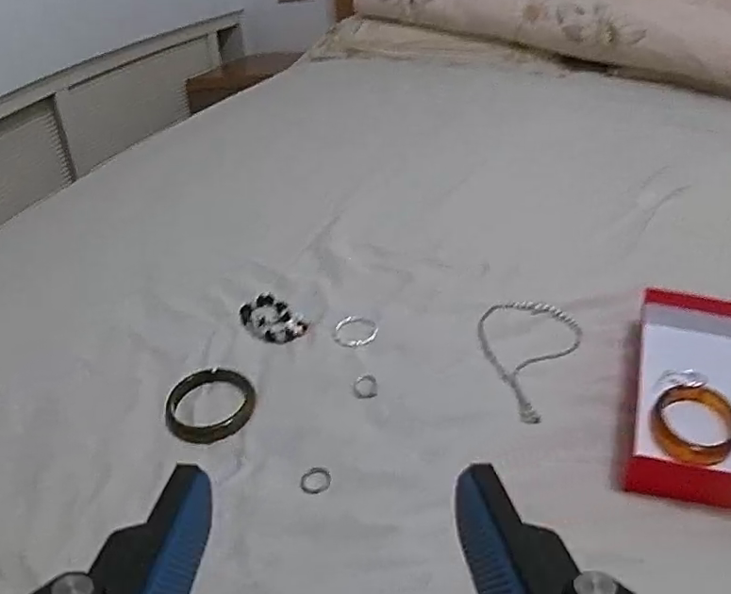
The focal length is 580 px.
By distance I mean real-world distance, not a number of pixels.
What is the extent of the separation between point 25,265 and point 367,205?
18.69 inches

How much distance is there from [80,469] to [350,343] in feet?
0.822

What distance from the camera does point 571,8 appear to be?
125.1cm

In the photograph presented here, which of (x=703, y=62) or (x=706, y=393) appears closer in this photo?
(x=706, y=393)

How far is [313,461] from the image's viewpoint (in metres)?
0.397

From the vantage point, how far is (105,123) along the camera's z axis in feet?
5.444

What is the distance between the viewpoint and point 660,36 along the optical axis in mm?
1156

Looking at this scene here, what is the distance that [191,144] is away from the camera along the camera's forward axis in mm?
1058

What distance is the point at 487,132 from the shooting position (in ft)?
3.141

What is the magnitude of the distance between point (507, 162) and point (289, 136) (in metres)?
0.404

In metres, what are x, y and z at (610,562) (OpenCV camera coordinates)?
(0.152, 0.159, 0.304)

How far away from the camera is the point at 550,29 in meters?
1.285

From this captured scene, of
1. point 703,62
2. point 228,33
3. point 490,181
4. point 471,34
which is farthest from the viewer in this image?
point 228,33

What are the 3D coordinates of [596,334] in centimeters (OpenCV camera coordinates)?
(20.6, 3.1, 48.8)

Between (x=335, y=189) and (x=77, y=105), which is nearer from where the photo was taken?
(x=335, y=189)

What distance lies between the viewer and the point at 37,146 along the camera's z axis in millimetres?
1453

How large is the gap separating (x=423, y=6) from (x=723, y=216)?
1070 mm

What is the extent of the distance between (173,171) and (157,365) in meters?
0.545

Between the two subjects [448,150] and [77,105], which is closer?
[448,150]

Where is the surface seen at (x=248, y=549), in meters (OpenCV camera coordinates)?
(-0.073, 0.159, 0.337)

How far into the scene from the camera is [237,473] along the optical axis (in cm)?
39.0

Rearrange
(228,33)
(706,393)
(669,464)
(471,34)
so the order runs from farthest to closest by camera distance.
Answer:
(228,33) > (471,34) > (706,393) > (669,464)

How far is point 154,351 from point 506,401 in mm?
318
